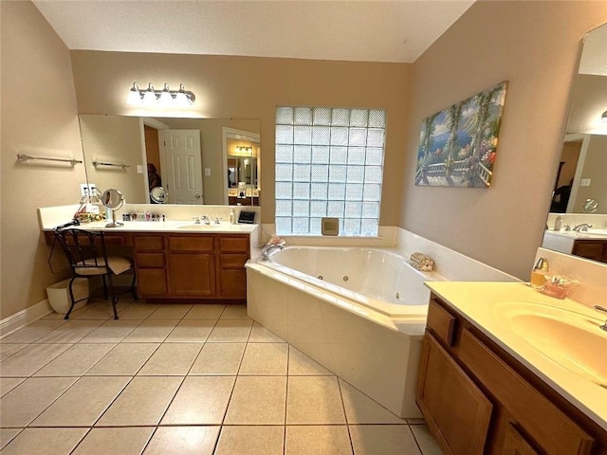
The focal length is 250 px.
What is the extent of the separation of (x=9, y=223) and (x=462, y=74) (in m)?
3.61

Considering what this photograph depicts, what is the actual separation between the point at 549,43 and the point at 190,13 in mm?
2545

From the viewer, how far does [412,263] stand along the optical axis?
7.44 ft

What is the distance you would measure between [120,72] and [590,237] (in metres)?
3.76

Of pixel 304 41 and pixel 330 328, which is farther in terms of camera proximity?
pixel 304 41

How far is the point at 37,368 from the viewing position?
168cm

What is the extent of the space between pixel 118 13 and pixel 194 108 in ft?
2.93

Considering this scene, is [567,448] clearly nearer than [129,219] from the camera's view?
Yes

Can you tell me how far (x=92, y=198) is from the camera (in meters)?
2.73

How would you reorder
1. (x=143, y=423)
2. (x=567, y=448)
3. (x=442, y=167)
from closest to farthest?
(x=567, y=448) < (x=143, y=423) < (x=442, y=167)

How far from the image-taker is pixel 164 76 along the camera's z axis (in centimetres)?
258

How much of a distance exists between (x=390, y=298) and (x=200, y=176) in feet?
7.67

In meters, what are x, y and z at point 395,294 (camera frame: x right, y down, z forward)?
(0.87, 0.63, 2.41)

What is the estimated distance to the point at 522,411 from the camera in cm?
71

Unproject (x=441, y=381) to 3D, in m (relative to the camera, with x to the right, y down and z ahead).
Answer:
(0.59, 0.66, 1.09)

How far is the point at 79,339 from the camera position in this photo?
6.53ft

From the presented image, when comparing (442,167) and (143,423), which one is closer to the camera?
(143,423)

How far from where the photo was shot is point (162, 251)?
240 centimetres

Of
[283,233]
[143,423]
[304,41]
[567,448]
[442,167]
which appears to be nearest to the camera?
[567,448]

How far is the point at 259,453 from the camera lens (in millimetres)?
1196

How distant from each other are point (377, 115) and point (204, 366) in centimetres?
280

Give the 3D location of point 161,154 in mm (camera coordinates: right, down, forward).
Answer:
(-1522, -779, 2736)

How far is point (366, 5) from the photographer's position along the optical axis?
2.08m
